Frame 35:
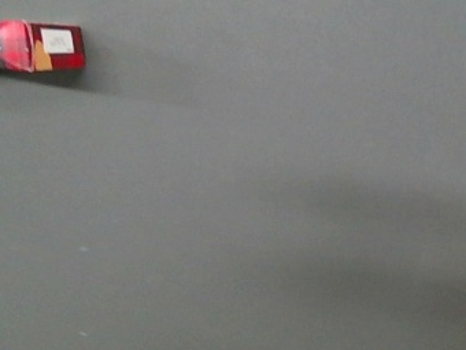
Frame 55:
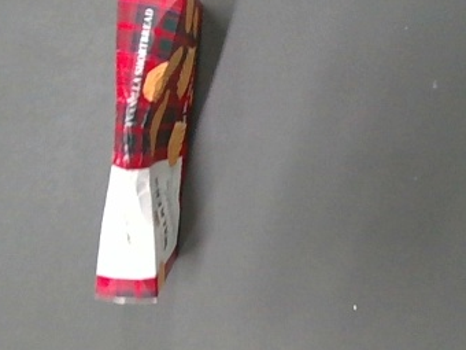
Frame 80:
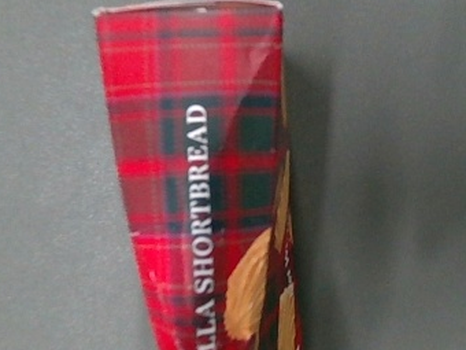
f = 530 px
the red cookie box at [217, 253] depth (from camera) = 11.6 cm
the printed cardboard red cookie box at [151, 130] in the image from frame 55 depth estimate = 35.8 cm
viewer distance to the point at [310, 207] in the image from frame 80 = 22.6 cm
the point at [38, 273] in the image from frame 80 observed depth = 23.2 cm
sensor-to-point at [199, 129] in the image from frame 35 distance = 57.1 cm
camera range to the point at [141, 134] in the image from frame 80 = 11.8 cm
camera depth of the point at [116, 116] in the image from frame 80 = 12.0 cm
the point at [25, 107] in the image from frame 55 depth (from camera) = 44.9 cm
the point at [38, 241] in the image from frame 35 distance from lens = 63.5 cm
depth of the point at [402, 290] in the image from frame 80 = 22.8 cm
